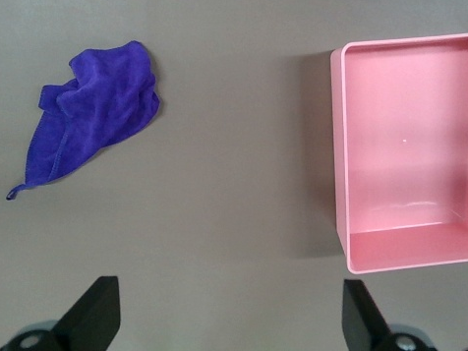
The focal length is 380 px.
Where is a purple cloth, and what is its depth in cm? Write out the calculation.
Pixel: (92, 112)
Edge pixels: (53, 85), (94, 154)
Size in the image = √((94 − 53)² + (154 − 85)²) = 80 px
True size ≈ 11.2 cm
Depth = focal length × true size / size in the image = 380 × 11.2 / 80 = 53.2 cm
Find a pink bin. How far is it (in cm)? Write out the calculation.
Pixel: (429, 107)
Edge pixels: (430, 38), (438, 264)
Size in the image = √((438 − 430)² + (264 − 38)²) = 226 px
True size ≈ 33.4 cm
Depth = focal length × true size / size in the image = 380 × 33.4 / 226 = 56.2 cm
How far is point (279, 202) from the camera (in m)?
0.62
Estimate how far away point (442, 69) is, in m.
0.58
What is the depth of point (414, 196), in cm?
62.6
